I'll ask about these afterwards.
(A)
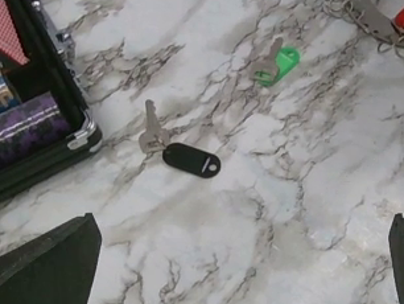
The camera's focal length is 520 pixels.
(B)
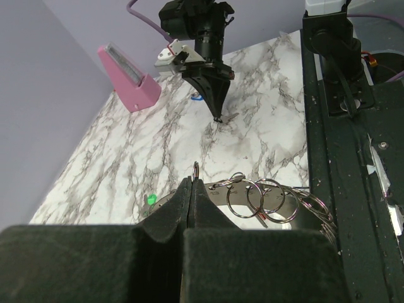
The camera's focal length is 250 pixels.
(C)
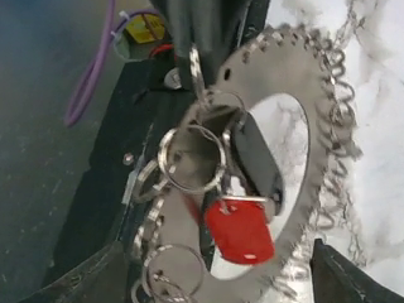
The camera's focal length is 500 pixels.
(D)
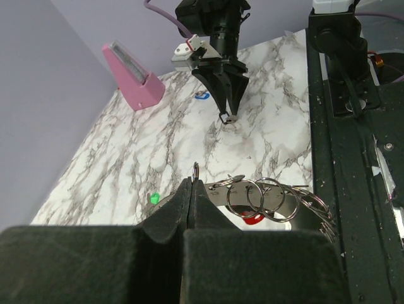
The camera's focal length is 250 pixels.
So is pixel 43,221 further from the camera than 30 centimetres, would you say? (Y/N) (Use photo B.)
Y

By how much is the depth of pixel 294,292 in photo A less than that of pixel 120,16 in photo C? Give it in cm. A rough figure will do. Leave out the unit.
27

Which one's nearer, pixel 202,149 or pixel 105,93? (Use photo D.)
pixel 202,149

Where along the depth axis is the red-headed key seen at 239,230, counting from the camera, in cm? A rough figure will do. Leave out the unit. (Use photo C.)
16

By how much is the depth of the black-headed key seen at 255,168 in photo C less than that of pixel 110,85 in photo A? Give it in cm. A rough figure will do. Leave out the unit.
30

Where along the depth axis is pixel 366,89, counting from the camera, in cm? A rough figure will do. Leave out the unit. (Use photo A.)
44

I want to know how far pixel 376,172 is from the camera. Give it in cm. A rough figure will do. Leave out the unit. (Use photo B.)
34

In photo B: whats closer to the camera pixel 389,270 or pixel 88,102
pixel 389,270

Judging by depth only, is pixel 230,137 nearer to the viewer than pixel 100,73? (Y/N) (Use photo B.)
Y

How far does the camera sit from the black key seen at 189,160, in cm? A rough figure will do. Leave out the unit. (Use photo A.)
42

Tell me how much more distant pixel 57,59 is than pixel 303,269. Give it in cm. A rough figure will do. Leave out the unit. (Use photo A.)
7

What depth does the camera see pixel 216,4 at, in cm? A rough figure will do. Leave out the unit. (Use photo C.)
15

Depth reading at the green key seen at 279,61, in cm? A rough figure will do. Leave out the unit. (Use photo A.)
46

